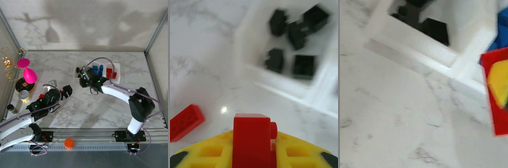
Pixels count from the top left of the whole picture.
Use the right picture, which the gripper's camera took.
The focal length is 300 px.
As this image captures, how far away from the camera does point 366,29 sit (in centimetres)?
29.6

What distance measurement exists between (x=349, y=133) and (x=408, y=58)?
0.390 feet

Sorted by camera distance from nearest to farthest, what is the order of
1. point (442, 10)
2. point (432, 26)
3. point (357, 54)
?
1. point (357, 54)
2. point (432, 26)
3. point (442, 10)

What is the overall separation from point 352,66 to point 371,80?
2.5cm

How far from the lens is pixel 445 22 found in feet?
1.309

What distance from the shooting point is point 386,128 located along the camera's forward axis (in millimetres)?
304

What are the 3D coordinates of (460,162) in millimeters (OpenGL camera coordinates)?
(41, -89, -347)

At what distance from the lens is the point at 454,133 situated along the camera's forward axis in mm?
357

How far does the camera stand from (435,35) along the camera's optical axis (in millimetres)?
357

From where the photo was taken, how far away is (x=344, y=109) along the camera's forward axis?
0.283m

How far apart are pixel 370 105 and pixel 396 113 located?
3.1 cm

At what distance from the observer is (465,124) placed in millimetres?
373

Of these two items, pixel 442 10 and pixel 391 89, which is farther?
pixel 442 10

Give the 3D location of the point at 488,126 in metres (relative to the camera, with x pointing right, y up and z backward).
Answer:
(0.083, -0.055, -0.396)

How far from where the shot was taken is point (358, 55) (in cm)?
31.4

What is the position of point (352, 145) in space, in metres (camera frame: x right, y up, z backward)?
(-0.066, -0.056, -0.276)

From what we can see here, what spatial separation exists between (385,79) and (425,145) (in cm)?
8.3

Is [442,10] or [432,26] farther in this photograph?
[442,10]

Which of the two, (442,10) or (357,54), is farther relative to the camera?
(442,10)

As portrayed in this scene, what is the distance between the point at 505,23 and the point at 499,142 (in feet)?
0.592

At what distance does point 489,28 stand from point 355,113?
170 millimetres

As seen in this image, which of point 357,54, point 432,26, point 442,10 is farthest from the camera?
point 442,10

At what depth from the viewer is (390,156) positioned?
296 millimetres
